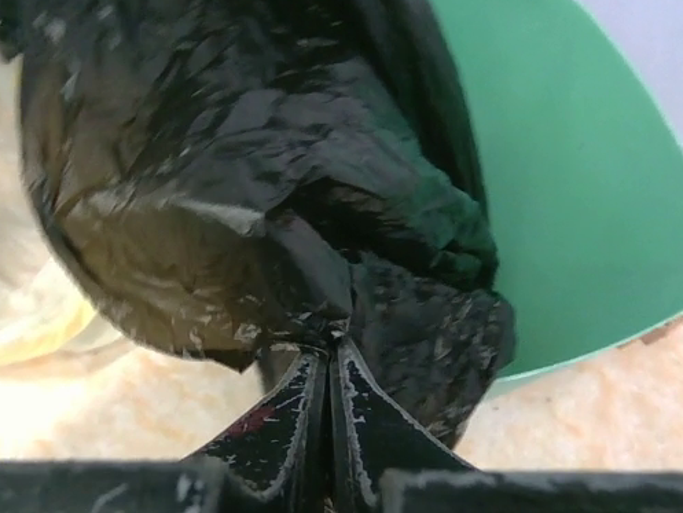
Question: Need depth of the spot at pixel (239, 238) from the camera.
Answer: Roughly 141 millimeters.

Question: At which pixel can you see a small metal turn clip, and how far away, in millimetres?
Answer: This photo doesn't show any small metal turn clip.

